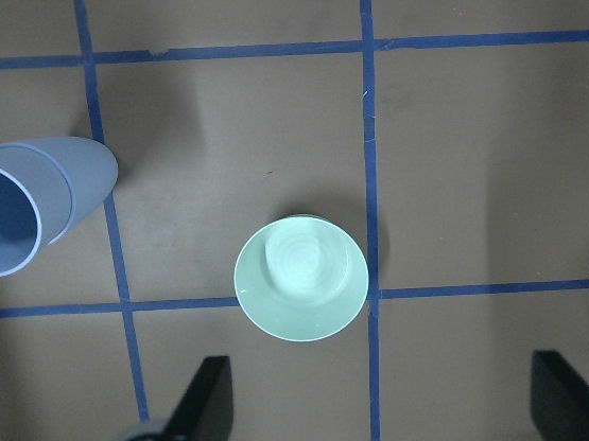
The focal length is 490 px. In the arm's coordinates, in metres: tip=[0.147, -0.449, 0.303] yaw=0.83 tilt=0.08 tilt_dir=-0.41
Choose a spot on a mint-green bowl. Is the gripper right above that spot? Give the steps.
Mint-green bowl: at (300, 276)
Where the gripper would land: (348, 191)
Error right in the picture ~ -0.048 m
Error up in the picture ~ -0.082 m
Picture right, in the arm's axes = (cos(yaw), sin(yaw)) = (cos(0.83), sin(0.83)) = (0.675, 0.738)
Picture up, in the arm's axes = (-sin(yaw), cos(yaw)) = (-0.738, 0.675)
Move = error right * picture right + error up * picture up = -0.048 * (0.675, 0.738) + (-0.082) * (-0.738, 0.675) = (0.028, -0.091) m
Goal = tip + move = (0.147, -0.449) + (0.028, -0.091) = (0.175, -0.540) m
Length of the move = sqrt(0.028**2 + (-0.091)**2) = 0.095 m
Lined up (within 0.02 m)? 0.095 >= 0.02, so no
